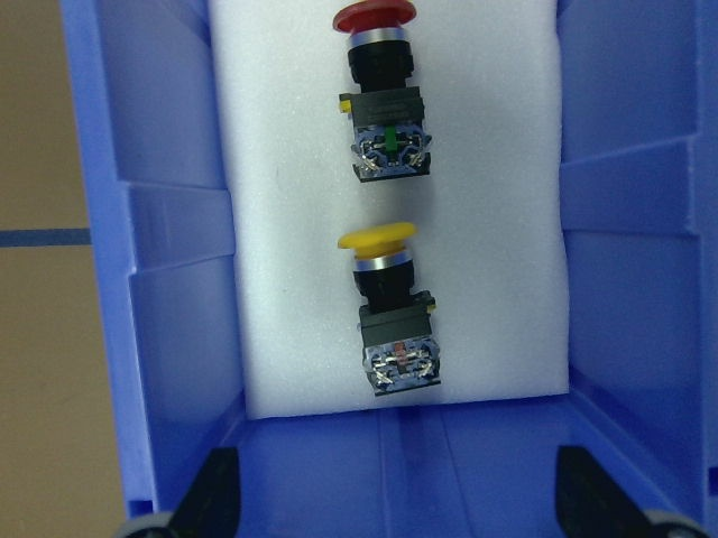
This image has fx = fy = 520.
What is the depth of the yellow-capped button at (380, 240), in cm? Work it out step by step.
Actual size ≈ 3.4 cm
Opposite edges: (345, 248), (414, 233)
Apparent size = √((414 - 345)² + (248 - 233)²) = 71 px
Distance from the camera = focal length · actual size / apparent size = 520 · 3.4 / 71 = 24.9 cm
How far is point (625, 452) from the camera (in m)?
0.213
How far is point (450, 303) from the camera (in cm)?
27.1
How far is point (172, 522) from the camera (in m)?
0.111
